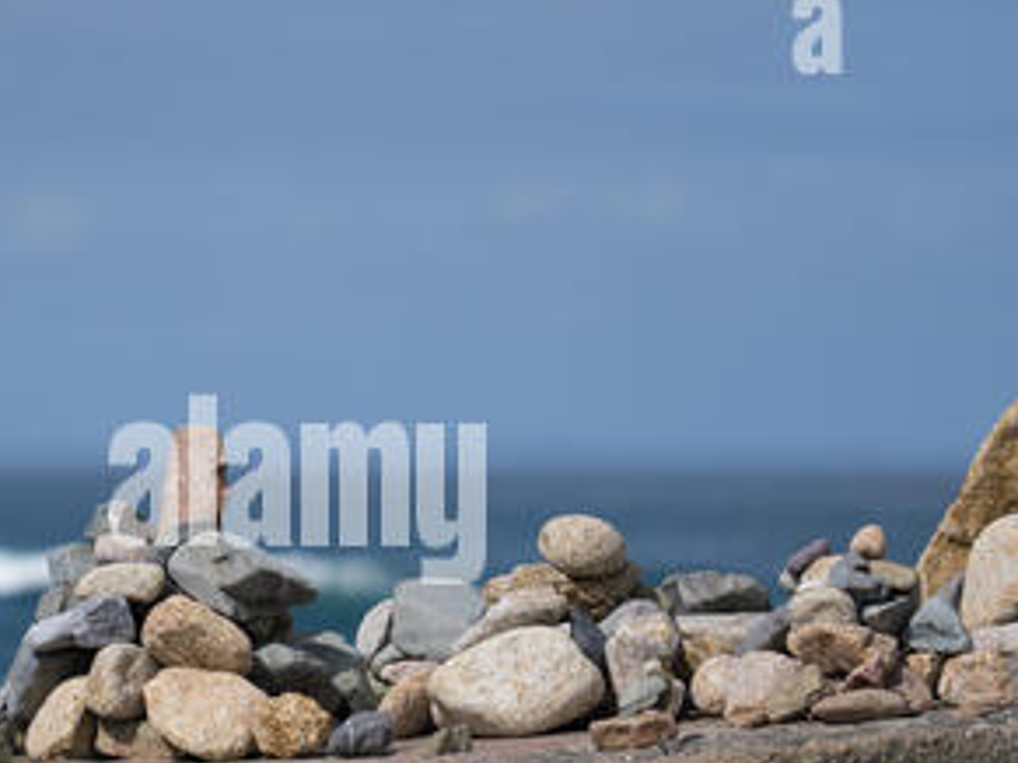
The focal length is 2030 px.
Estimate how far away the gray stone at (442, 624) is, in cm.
720.3
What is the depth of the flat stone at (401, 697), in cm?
640.8
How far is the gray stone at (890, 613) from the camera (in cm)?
687.1
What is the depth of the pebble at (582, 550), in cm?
703.1
